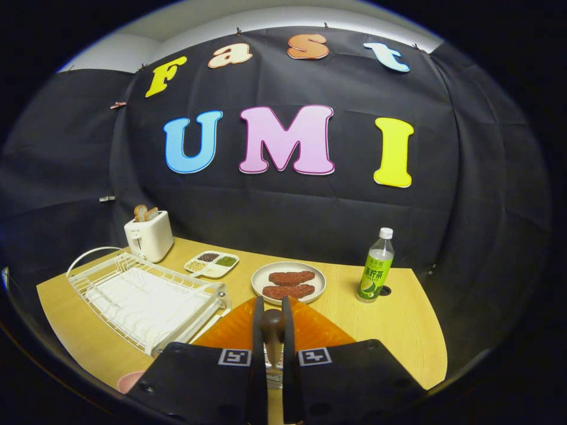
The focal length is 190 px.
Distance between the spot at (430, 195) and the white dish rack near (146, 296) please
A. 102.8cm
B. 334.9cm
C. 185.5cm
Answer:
A
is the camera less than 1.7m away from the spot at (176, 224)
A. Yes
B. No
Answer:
A
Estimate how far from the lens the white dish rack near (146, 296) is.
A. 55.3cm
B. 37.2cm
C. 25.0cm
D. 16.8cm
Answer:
B
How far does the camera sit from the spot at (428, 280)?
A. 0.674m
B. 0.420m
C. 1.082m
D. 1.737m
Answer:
A
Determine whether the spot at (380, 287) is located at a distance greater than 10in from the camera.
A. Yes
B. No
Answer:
A
